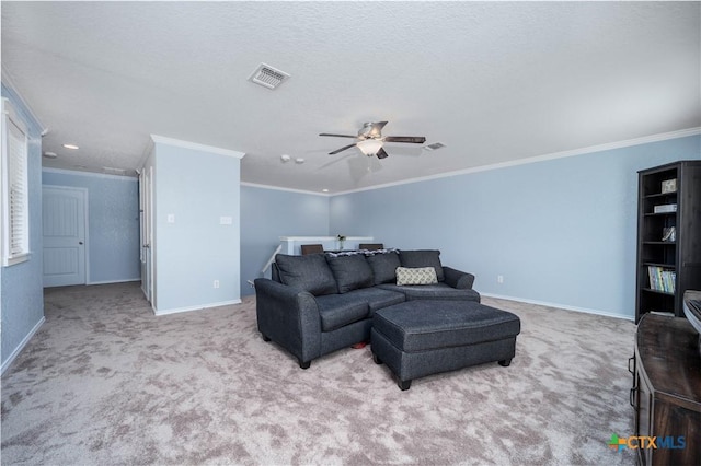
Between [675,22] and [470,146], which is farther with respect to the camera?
[470,146]

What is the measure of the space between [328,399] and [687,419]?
1616mm

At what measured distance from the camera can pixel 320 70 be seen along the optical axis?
2.04m

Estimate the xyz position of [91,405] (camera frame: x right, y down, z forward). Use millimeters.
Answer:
(-1640, 1092, 1707)

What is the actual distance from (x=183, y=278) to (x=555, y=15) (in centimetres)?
450

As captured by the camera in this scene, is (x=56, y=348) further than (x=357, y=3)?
Yes

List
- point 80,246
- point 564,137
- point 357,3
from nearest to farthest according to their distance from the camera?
1. point 357,3
2. point 564,137
3. point 80,246

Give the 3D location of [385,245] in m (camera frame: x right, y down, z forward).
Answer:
(0.85, 0.31, 6.65)

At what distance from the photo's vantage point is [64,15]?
1532 mm

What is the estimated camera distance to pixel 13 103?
2389 millimetres

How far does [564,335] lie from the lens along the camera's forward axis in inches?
116

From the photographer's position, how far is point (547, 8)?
148 cm

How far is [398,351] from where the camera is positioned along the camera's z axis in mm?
1938

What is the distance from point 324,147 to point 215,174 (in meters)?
1.67

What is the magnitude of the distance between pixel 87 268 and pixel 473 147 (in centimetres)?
770

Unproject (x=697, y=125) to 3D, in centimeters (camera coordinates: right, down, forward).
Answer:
(387, -121, 301)

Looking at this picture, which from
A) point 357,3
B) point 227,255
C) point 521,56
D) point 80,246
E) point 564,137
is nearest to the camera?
point 357,3

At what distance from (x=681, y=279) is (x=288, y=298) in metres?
4.13

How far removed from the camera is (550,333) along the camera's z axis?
302 centimetres

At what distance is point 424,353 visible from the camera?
193cm

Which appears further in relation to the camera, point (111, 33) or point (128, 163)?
point (128, 163)

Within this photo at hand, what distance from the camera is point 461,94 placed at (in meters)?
2.40

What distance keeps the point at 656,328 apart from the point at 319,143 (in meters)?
3.57
